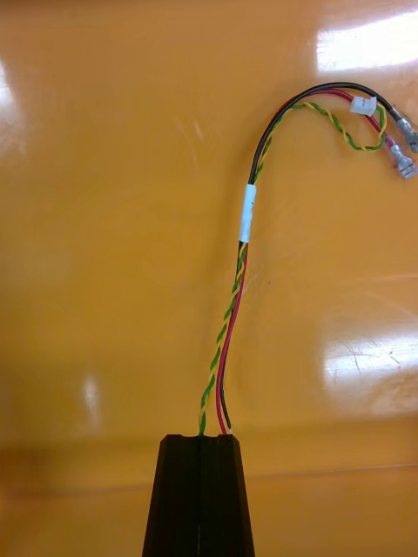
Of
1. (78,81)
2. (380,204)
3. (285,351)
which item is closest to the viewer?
(78,81)

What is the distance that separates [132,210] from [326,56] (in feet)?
0.33

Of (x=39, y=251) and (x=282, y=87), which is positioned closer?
(x=282, y=87)

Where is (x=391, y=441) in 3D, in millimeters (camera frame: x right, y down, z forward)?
(117, 100, 209)

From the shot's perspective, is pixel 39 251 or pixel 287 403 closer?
pixel 39 251

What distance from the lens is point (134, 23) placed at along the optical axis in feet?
0.42

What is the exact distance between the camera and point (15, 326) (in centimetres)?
17.5

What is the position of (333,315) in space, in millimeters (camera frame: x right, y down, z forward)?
(68, 19, 177)

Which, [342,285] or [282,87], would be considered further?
[342,285]

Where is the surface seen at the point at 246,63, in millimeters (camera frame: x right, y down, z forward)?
(18, -85, 134)

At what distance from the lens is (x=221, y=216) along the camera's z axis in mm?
156

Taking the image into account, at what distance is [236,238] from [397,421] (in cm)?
15.2

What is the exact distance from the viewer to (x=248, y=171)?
5.89 inches

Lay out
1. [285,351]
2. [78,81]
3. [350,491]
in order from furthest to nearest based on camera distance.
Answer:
[350,491]
[285,351]
[78,81]

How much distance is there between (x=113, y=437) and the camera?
0.20 m

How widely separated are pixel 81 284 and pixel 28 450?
4.64 inches

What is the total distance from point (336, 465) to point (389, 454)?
3.3 cm

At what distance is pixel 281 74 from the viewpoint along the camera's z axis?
136 millimetres

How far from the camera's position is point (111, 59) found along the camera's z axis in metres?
0.13

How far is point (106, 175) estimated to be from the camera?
5.85 inches

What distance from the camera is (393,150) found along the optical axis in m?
0.15

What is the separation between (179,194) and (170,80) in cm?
4.5

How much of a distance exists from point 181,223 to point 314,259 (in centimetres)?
6.6
